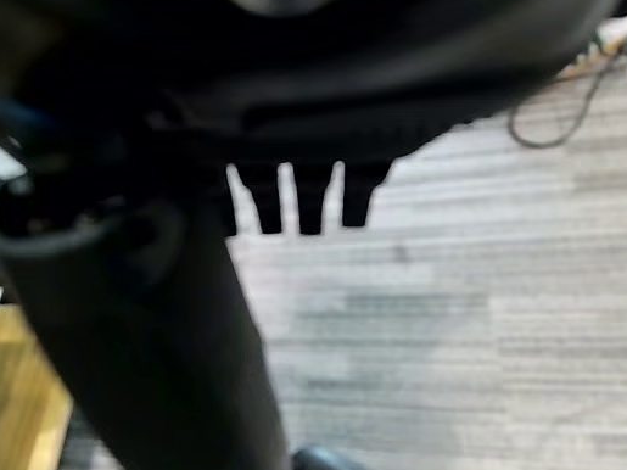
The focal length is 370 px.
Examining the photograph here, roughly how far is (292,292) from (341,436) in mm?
231

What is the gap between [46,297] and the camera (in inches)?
2.64

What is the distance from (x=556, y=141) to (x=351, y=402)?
56.1 cm

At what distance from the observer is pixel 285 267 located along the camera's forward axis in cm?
65.9

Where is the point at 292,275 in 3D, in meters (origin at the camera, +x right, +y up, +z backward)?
(-0.038, -0.072, -0.649)

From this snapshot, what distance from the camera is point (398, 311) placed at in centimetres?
58.3

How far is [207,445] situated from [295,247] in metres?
0.576

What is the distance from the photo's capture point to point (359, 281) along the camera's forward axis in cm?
61.8

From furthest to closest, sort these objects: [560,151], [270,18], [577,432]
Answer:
[560,151] > [577,432] > [270,18]

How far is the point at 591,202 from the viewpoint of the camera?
594mm

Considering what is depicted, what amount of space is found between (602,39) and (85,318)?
928mm

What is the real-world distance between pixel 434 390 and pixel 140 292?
539 millimetres

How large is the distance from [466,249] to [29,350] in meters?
0.722

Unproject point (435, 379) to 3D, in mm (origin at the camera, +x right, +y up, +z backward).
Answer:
(174, -207, -531)

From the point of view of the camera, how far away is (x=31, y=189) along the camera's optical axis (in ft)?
0.226

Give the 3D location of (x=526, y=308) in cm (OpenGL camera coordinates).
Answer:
(31.1, -10.8, -54.6)

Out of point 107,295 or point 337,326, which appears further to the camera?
point 337,326

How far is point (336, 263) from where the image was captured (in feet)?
2.104

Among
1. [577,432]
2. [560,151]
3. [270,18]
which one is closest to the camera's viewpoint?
[270,18]

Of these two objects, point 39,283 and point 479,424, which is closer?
point 39,283

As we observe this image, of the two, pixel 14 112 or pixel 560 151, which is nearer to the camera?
pixel 14 112

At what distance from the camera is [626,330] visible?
0.506m

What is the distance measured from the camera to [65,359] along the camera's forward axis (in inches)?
2.98
